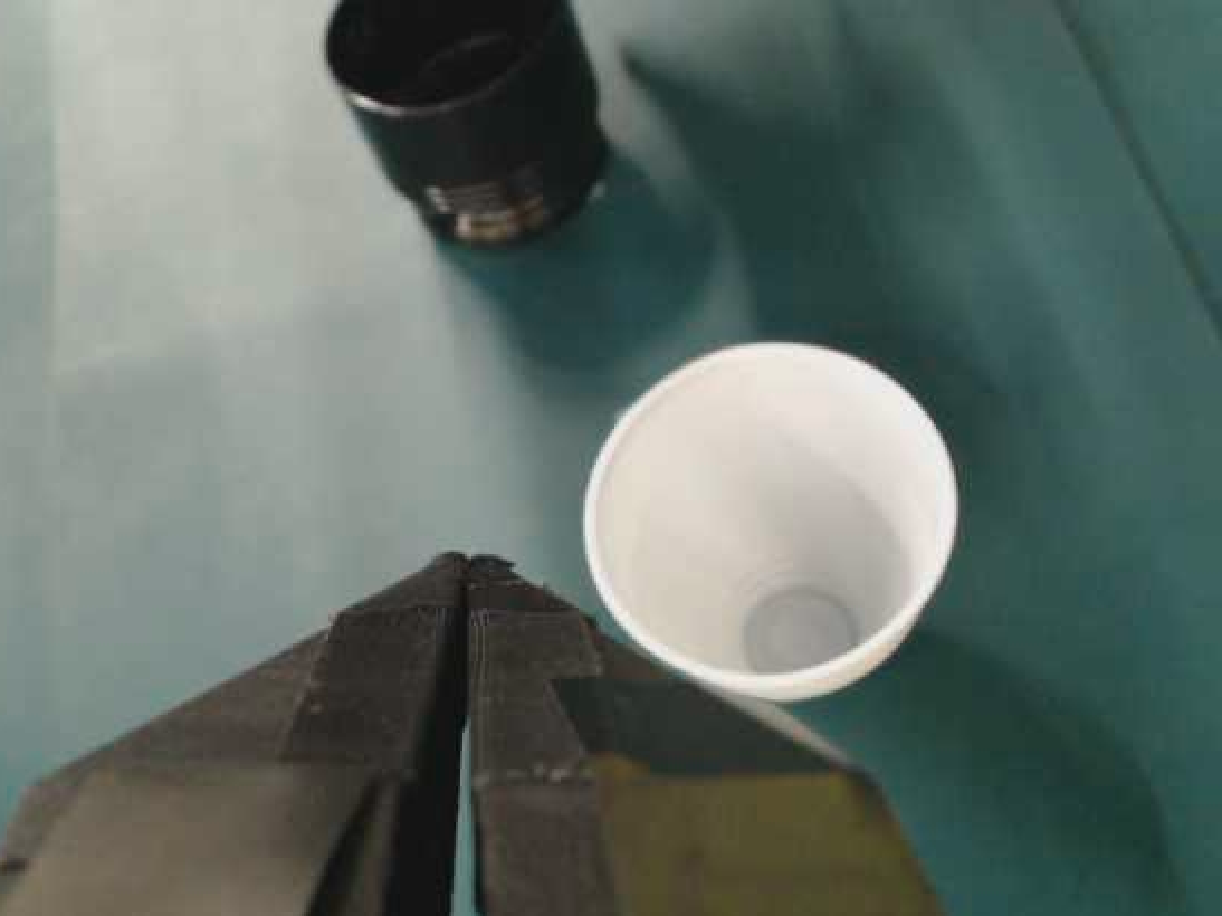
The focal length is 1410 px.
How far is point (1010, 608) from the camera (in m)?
0.343
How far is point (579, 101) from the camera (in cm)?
39.2
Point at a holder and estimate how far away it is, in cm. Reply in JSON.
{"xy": [468, 106], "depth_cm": 36.1}
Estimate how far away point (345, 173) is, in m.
0.462
